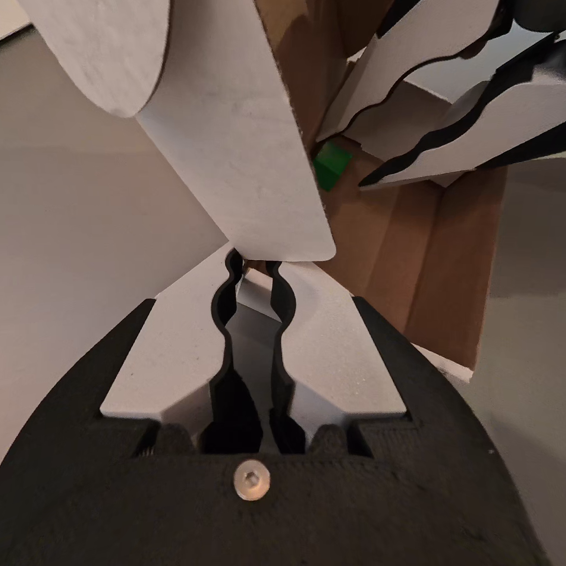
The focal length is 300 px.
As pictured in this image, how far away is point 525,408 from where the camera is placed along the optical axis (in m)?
0.203

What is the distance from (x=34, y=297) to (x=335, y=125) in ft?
0.602

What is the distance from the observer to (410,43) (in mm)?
124

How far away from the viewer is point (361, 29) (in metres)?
0.165

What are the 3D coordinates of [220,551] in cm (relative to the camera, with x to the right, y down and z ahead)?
(-0.9, 3.7, 4.3)

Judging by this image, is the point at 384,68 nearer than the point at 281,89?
No

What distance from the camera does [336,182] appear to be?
8.44 inches

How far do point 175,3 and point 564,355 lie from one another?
0.933 ft

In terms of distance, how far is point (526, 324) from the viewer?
22.3 centimetres

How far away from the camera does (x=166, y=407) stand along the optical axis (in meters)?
0.062

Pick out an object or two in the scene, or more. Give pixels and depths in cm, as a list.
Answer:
- mailer box (438,262): 19.8 cm
- grey table (31,223): 15.3 cm

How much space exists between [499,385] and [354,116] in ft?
0.598

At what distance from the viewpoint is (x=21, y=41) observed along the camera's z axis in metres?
0.181

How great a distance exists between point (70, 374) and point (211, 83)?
0.070 meters

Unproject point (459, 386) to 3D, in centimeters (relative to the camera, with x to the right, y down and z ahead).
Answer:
(10.3, 6.2, 19.6)

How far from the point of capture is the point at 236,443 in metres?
0.152

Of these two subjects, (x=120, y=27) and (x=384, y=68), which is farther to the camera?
(x=384, y=68)

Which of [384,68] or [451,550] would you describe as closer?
[451,550]
